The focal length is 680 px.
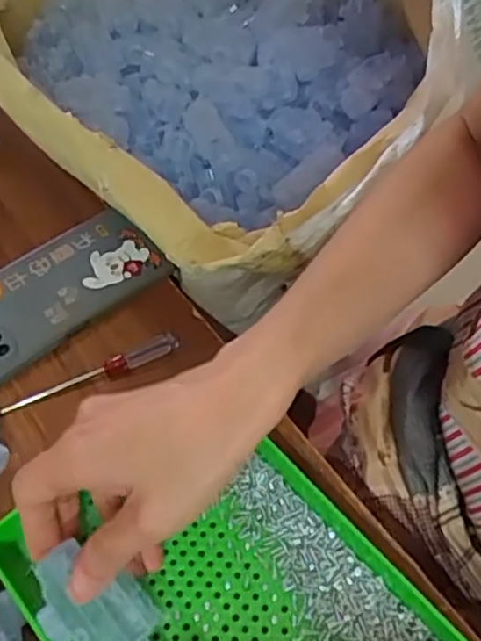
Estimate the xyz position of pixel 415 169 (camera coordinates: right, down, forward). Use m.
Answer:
(0.103, -0.089, 0.386)

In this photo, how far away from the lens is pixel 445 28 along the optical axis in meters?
0.428

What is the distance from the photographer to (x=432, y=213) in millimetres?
368

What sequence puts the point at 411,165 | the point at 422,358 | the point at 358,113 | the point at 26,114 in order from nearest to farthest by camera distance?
the point at 411,165 < the point at 26,114 < the point at 422,358 < the point at 358,113

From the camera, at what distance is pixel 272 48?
1.921ft

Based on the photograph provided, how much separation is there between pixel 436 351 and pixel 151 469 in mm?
274

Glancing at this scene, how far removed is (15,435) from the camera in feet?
1.422

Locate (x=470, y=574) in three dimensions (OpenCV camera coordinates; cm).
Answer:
(14.4, 15.6, 44.8)

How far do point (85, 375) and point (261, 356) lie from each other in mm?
171

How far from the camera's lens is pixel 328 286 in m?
0.346

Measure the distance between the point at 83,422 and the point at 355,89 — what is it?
1.260 ft

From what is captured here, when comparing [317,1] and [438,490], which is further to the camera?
[317,1]

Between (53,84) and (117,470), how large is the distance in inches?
17.36

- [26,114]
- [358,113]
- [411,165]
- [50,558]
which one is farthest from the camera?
[358,113]

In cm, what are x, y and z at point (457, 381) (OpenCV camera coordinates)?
(11.7, 3.2, 37.2)

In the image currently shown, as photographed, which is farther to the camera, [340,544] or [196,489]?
[340,544]

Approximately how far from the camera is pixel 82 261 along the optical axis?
1.594 feet

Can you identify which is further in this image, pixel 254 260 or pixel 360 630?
pixel 254 260

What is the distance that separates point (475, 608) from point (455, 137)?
29.7 cm

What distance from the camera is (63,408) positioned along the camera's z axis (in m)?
0.447

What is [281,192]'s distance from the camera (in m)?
0.556

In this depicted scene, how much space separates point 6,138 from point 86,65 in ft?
0.425

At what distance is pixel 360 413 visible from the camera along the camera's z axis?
53.6 centimetres
